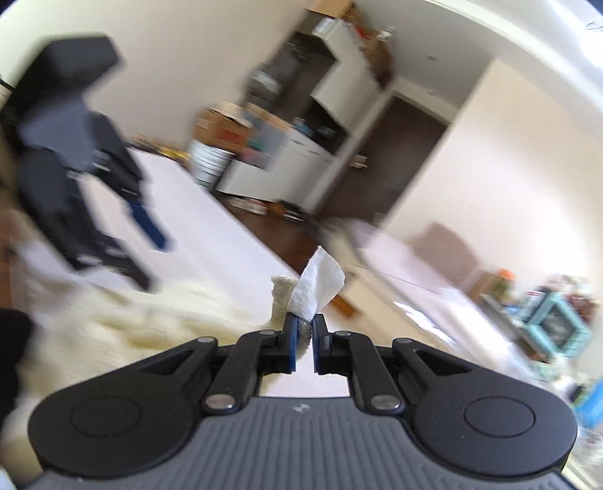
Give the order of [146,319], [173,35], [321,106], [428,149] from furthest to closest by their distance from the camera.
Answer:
[428,149] → [321,106] → [173,35] → [146,319]

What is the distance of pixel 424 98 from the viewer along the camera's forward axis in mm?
2897

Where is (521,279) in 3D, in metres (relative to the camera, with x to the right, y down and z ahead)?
(1.466, 0.165, 1.445)

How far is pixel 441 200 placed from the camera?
1.698 m

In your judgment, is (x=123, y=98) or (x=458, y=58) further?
(x=458, y=58)

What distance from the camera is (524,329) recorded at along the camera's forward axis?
123.3 centimetres

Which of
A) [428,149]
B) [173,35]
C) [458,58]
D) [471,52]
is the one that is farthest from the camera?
[428,149]

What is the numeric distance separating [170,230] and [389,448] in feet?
1.252

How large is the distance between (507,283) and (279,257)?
5.614 ft

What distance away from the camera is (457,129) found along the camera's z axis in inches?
63.23

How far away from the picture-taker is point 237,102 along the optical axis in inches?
82.99

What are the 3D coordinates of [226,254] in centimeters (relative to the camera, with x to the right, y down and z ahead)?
(-11.1, -0.1, 40.1)

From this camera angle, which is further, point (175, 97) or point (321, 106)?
point (321, 106)

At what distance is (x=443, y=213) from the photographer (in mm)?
1694

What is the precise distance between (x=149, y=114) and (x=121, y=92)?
0.299 metres

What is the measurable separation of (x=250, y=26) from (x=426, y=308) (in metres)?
2.266

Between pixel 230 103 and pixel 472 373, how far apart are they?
8.094 feet

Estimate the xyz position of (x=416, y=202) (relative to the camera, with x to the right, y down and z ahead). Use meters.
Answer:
(0.777, -0.356, 1.778)

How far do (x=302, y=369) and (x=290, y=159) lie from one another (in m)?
2.668

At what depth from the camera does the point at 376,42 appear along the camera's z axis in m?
2.170

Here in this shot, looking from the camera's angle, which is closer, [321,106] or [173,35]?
[173,35]

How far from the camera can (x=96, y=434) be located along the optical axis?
1.41 inches

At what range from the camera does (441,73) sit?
2.242 metres
